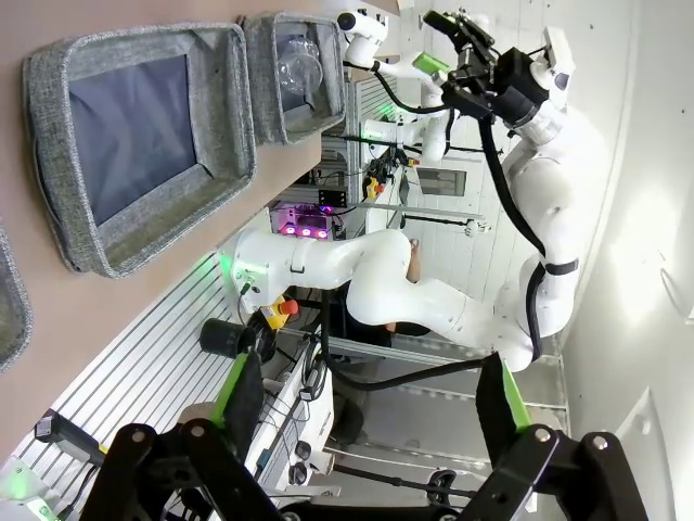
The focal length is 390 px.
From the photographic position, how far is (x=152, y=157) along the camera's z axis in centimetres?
42.2

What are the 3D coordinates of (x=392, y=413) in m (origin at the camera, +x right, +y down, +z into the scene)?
(0.359, 1.308, 3.315)

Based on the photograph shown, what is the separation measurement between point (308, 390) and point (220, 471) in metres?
1.14

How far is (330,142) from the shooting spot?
183.8cm

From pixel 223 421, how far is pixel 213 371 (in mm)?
856

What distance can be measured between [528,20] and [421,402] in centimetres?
337.6

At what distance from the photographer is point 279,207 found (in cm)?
262.0

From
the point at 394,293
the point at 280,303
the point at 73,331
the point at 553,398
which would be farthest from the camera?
the point at 553,398

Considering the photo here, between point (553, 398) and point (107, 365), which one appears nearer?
point (107, 365)

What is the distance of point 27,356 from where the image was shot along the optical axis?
0.28m

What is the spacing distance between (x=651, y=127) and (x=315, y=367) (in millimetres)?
2823

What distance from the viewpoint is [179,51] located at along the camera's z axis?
1.346 ft

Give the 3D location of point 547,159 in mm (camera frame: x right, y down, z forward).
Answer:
(279, -152, 500)

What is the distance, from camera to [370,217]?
204.7 centimetres

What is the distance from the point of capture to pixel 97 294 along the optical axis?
37.0 cm

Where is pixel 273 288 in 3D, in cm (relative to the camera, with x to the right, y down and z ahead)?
(-18.3, 5.3, 91.3)

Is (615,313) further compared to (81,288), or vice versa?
(615,313)

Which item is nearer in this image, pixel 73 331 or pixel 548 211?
pixel 73 331

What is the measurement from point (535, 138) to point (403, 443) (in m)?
3.13

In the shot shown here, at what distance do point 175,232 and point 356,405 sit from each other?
3.06 m

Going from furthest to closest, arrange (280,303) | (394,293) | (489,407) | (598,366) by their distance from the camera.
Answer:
(598,366) > (280,303) > (394,293) > (489,407)

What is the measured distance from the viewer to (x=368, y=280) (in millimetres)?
796

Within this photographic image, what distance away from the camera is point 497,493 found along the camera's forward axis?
7.1cm
